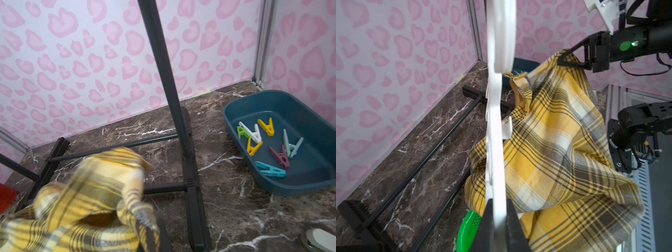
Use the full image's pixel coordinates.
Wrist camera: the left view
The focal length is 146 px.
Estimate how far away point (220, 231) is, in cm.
29.0
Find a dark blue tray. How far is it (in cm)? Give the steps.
Location: (305, 108)
Opposite edges: (278, 90), (312, 192)
Span in pixels = √((312 - 278)² + (192 - 90)²) = 108 px
Physical span ≈ 24.3 cm
Depth = focal length × physical span / span in pixels = 146 × 24.3 / 108 = 32.9 cm
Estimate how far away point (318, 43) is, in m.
0.336
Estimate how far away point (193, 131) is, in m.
0.476
